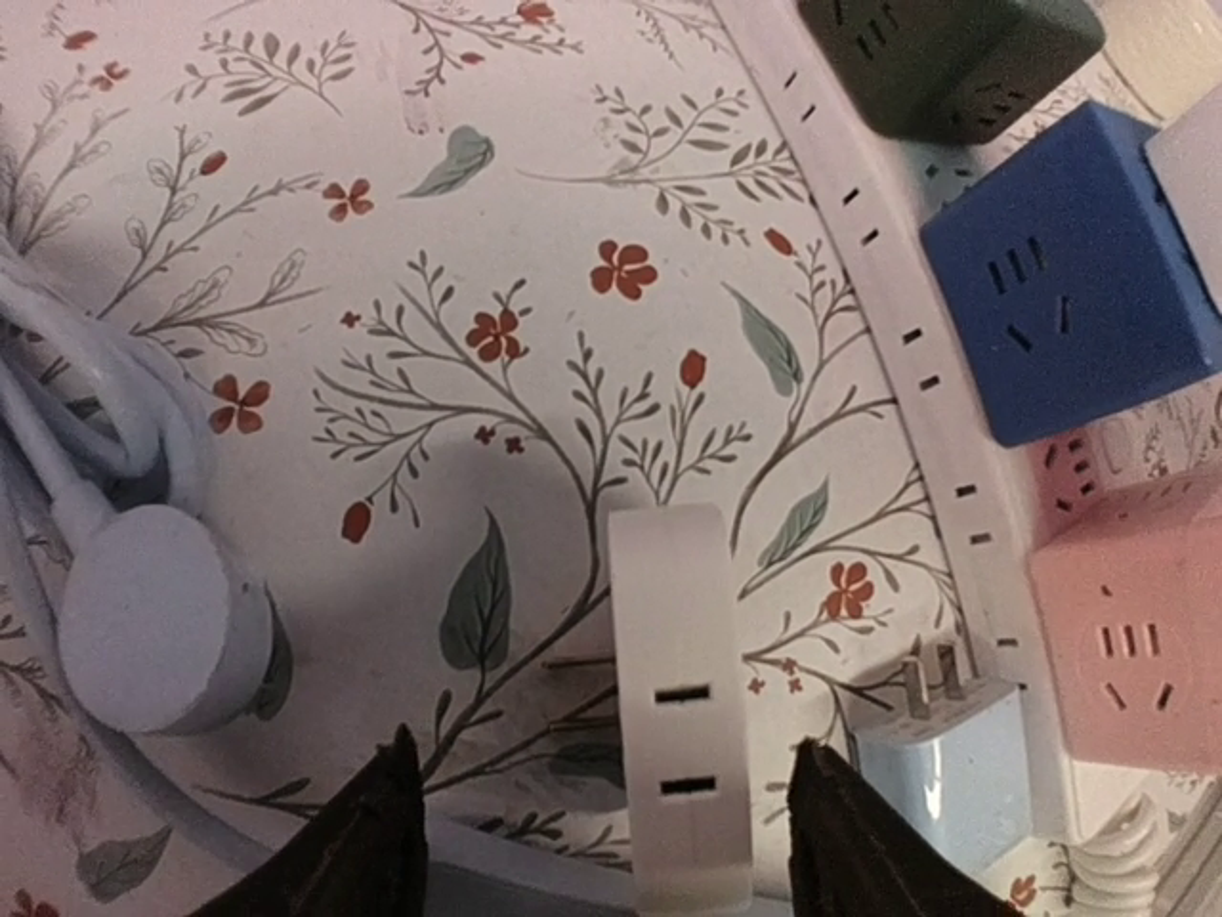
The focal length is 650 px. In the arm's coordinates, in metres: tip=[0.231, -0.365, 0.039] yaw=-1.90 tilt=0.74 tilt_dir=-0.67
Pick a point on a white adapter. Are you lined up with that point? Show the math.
White adapter: pixel (673, 606)
Spot straight below the gripper: (608, 779)
Gap right in the picture ≈ 0.002 m
Gap up in the picture ≈ 0.028 m
Picture right, in the arm's axes = (cos(yaw), sin(yaw)) = (cos(-1.90), sin(-1.90)) = (-0.323, -0.946)
Picture up, in the arm's axes = (-sin(yaw), cos(yaw)) = (0.946, -0.323)
Move = gap right * picture right + gap up * picture up = 0.002 * (-0.323, -0.946) + 0.028 * (0.946, -0.323) = (0.026, -0.011) m
Target = tip + move = (0.231, -0.365) + (0.026, -0.011) = (0.257, -0.376) m
Distance to move = sqrt(0.026^2 + (-0.011)^2) = 0.028 m
Lined up (within 0.02 m)? 0.028 >= 0.02, so no
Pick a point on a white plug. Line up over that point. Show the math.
White plug: pixel (163, 616)
Spot straight below the gripper: (608, 779)
Gap right in the picture ≈ -0.069 m
Gap up in the picture ≈ 0.023 m
Picture right, in the arm's axes = (cos(yaw), sin(yaw)) = (cos(-1.90), sin(-1.90)) = (-0.323, -0.946)
Picture up, in the arm's axes = (-sin(yaw), cos(yaw)) = (0.946, -0.323)
Move = gap right * picture right + gap up * picture up = -0.069 * (-0.323, -0.946) + 0.023 * (0.946, -0.323) = (0.044, 0.058) m
Target = tip + move = (0.231, -0.365) + (0.044, 0.058) = (0.275, -0.307) m
Distance to move = sqrt(0.044^2 + 0.058^2) = 0.073 m
Already lined up (within 0.02 m)? 0.073 >= 0.02, so no
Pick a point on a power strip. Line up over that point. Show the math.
Power strip: pixel (867, 180)
Spot straight below the gripper: (608, 779)
Gap right in the picture ≈ 0.072 m
Gap up in the picture ≈ 0.132 m
Picture right, in the arm's axes = (cos(yaw), sin(yaw)) = (cos(-1.90), sin(-1.90)) = (-0.323, -0.946)
Picture up, in the arm's axes = (-sin(yaw), cos(yaw)) = (0.946, -0.323)
Move = gap right * picture right + gap up * picture up = 0.072 * (-0.323, -0.946) + 0.132 * (0.946, -0.323) = (0.102, -0.111) m
Target = tip + move = (0.231, -0.365) + (0.102, -0.111) = (0.333, -0.476) m
Distance to move = sqrt(0.102^2 + (-0.111)^2) = 0.151 m
Already lined up (within 0.02 m)? 0.151 >= 0.02, so no
